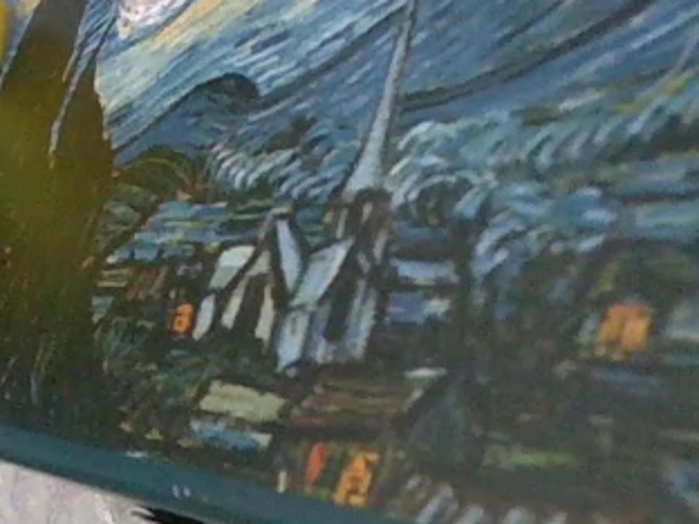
Going straight from the surface at (480, 166) to the surface at (110, 278) covers 3.8 centimeters.
Measured from the camera, the surface at (119, 319) is 7.4 centimeters away.
From the camera's viewpoint, the closer of the surface at (467, 493) and the surface at (234, 171) is the surface at (467, 493).
Seen from the camera, the surface at (249, 48) lies at a depth of 8.0 centimeters.
Taking depth into account, the surface at (249, 48) and the surface at (119, 319) are 2.7 centimeters apart.
